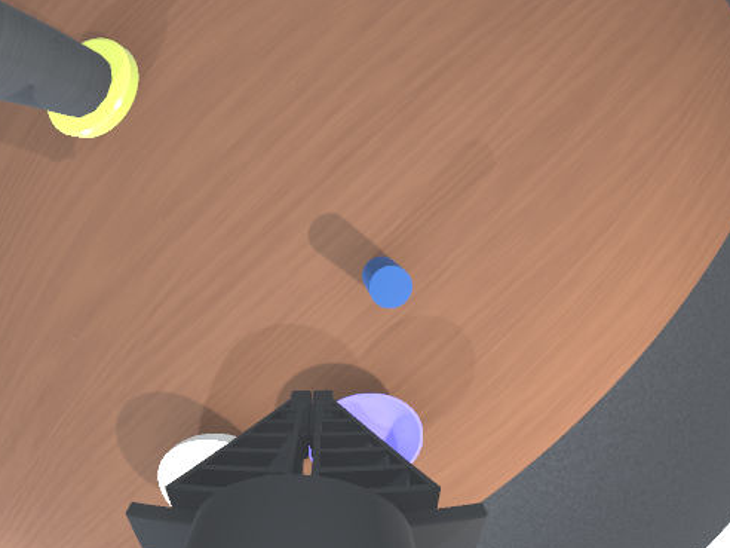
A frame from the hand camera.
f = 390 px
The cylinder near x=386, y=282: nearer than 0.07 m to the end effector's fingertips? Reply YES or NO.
NO.
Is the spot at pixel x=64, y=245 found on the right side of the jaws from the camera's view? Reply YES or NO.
NO.
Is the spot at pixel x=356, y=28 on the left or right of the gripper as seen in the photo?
Right.
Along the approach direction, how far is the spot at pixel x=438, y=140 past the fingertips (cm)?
16.0 cm.
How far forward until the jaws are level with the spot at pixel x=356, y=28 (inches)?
6.2 in.
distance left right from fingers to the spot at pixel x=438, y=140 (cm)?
9.6 cm right.
